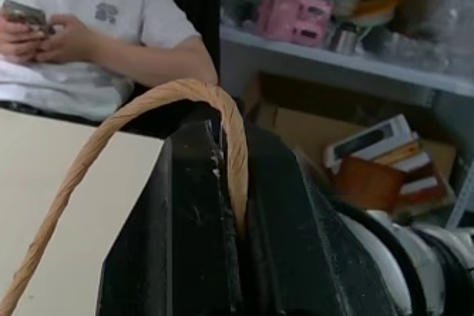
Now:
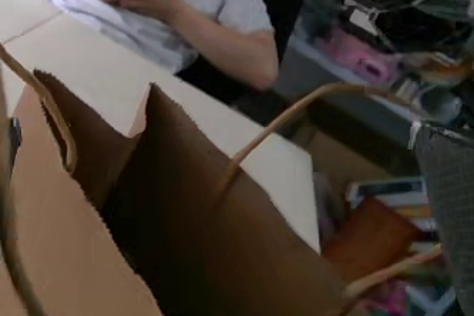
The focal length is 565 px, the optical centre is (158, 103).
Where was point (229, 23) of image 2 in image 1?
[154, 41]
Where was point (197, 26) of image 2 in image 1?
[122, 55]
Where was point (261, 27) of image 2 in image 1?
[186, 36]
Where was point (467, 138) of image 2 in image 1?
on the gripper
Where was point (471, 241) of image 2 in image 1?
on the gripper
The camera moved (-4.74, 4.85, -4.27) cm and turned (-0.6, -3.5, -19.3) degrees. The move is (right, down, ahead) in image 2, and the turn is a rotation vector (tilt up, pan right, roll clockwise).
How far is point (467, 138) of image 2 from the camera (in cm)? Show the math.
In image 1: it moves with the camera, so can't triangulate
Depth by eye: about 8.8 cm
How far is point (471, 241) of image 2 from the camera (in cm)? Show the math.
In image 1: it moves with the camera, so can't triangulate
Depth by eye: about 8.4 cm
